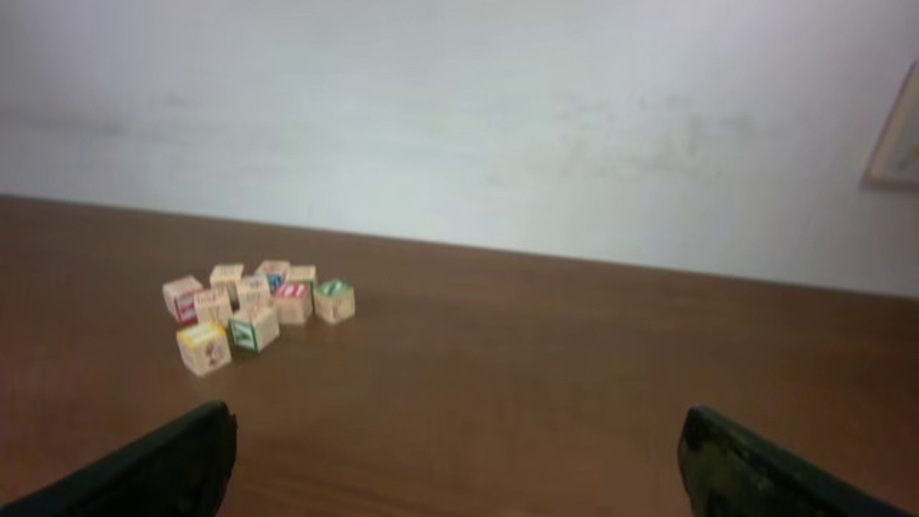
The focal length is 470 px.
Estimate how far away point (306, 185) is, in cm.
66.6
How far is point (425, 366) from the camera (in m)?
0.412
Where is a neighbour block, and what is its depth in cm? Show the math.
Pixel: (203, 338)
Opposite edges: (197, 325), (212, 370)
Span in pixels = √((212 - 197)² + (370 - 325)²) = 47 px
True span ≈ 4.0 cm
Distance = focal length × true span / span in pixels = 470 × 4.0 / 47 = 40.0 cm
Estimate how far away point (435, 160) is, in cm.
61.3
